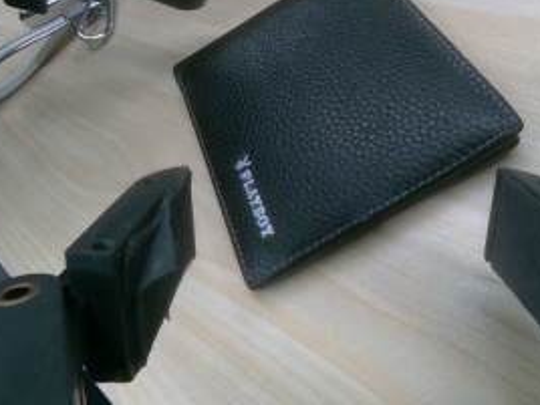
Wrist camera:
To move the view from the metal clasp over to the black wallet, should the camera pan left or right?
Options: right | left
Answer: right
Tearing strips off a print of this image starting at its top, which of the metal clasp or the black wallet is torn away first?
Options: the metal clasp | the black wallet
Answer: the metal clasp
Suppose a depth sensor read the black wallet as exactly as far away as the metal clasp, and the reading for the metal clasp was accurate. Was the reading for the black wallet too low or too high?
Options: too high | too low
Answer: too high
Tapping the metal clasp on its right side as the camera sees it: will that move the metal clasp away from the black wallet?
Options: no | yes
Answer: yes
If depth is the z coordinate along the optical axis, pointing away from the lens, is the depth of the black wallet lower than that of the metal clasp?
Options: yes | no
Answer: yes
